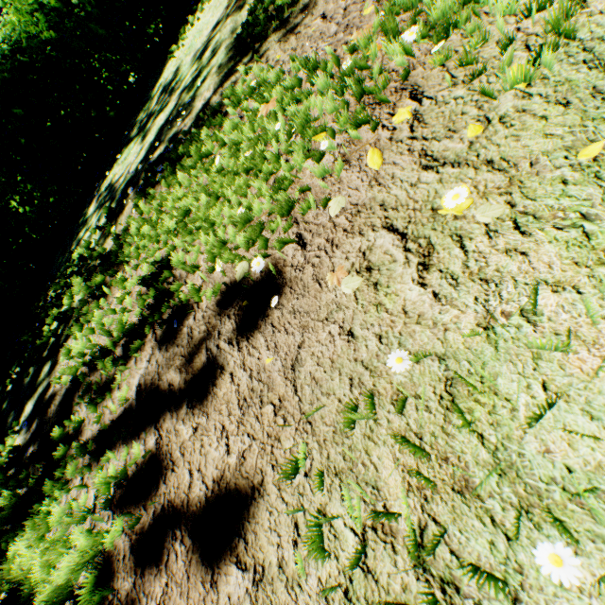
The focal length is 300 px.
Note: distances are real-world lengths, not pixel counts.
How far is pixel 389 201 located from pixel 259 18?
136 inches

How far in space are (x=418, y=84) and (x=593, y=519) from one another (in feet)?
5.56

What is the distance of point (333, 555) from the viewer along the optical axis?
995mm

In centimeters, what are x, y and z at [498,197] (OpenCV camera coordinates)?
(67, -36, 104)

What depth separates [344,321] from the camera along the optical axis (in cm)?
124

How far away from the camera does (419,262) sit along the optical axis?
1.12m

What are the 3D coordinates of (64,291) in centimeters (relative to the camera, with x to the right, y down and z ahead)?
(-315, -14, 400)

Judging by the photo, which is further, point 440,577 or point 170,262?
point 170,262

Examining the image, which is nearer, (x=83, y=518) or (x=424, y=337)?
(x=424, y=337)

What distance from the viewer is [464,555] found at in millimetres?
776

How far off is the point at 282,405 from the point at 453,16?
1884mm

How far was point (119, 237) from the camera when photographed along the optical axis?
351 centimetres

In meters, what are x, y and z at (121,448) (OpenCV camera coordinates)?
(-1.23, 0.99, 2.05)

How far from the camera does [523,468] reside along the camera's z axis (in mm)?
762

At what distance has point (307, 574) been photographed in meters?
1.03

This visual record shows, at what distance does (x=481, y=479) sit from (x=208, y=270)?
5.91 ft

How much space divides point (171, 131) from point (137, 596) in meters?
4.42

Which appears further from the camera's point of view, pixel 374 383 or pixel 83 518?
pixel 83 518

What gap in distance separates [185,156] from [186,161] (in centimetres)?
15

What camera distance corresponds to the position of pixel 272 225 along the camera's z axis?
171 cm

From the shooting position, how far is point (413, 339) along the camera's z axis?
1.03 metres

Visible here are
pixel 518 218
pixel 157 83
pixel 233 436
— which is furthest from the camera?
pixel 157 83

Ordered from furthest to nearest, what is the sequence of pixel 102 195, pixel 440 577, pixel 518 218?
pixel 102 195
pixel 518 218
pixel 440 577
